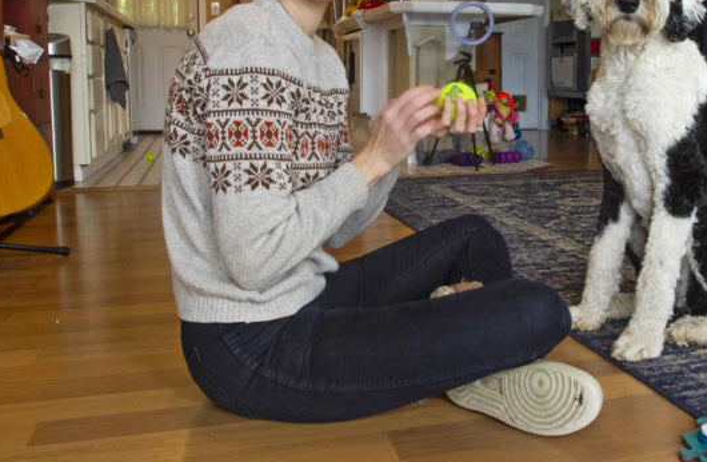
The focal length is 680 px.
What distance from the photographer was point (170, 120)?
0.98 metres

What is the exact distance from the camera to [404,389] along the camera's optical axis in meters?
1.06

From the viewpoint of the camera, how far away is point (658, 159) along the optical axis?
140 cm

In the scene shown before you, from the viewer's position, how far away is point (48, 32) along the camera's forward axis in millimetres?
3536

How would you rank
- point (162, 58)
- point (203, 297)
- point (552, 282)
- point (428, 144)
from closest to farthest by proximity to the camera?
point (203, 297), point (552, 282), point (428, 144), point (162, 58)

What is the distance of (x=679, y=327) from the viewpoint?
1499 mm

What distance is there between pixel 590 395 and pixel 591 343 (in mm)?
483

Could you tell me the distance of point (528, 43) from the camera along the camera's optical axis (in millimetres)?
7861

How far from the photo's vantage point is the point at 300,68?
1.00 m

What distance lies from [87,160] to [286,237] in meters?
3.17

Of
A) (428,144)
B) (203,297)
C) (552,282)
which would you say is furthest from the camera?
(428,144)

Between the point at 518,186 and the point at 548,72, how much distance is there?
478 cm

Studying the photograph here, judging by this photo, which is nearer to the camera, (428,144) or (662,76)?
(662,76)

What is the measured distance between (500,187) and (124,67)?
9.59ft

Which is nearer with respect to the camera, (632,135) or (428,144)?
(632,135)

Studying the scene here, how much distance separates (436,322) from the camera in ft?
3.40

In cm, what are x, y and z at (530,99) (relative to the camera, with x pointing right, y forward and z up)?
(209, 797, 157)

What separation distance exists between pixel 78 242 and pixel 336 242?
4.98ft

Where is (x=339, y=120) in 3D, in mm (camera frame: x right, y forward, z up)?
(-24, 1147, 189)

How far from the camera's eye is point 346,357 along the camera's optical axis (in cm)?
103

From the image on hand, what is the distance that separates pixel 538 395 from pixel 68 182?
3158 millimetres

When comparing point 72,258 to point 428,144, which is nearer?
point 72,258

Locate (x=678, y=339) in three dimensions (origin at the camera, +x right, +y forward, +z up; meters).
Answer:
(0.70, 1.50, -0.23)
